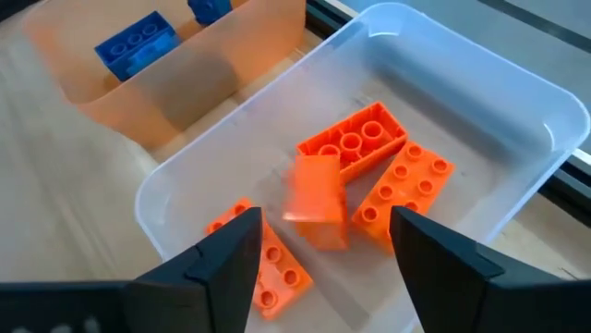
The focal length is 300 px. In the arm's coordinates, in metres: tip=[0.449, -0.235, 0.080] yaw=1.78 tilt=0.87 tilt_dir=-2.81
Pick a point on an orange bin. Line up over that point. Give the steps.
Orange bin: pixel (231, 64)
Where the gripper would land: (338, 262)
Offset right in the picture ~ -0.069 m
Offset up in the picture ~ 0.136 m
Picture right, in the arm's axes = (cos(yaw), sin(yaw)) = (cos(1.78), sin(1.78)) = (-0.208, 0.978)
Picture up, in the arm's axes = (-sin(yaw), cos(yaw)) = (-0.978, -0.208)
Move = offset right * picture right + offset up * picture up = -0.069 * (-0.208, 0.978) + 0.136 * (-0.978, -0.208) = (-0.119, -0.096) m
Target = tip + move = (0.449, -0.235) + (-0.119, -0.096) = (0.330, -0.331) m
Distance to move = sqrt((-0.119)**2 + (-0.096)**2) = 0.153 m
Lined up before moving (within 0.02 m)? 0.153 >= 0.02, so no
